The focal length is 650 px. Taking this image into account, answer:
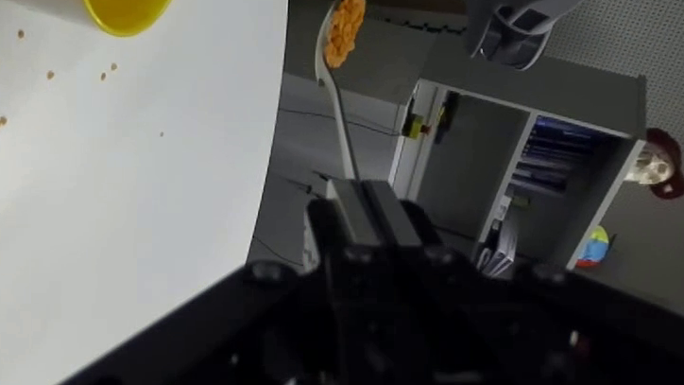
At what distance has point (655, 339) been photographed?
0.369 feet

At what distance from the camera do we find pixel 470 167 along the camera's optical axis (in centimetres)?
274.8

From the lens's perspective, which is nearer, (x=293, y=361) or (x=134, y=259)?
(x=293, y=361)

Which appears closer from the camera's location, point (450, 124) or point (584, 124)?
point (584, 124)

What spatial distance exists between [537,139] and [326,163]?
779 millimetres

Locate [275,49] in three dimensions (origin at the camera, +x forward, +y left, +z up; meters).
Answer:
(0.731, 0.077, 0.164)

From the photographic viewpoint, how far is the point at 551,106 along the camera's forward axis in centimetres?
234.6

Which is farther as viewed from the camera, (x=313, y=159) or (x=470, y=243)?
(x=470, y=243)

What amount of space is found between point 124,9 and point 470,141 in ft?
8.167

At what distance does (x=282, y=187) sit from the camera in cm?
260.1

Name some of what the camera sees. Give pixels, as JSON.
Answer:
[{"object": "metal spoon", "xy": [344, 131]}]

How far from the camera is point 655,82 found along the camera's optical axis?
2.590m

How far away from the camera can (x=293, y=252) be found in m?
2.578

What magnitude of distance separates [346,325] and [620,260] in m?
3.099

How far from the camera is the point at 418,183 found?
9.276 ft

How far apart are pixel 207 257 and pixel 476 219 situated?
7.451 feet

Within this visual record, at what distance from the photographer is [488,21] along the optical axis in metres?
1.262

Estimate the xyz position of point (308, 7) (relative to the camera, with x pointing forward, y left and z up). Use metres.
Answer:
(2.617, 0.138, 0.759)
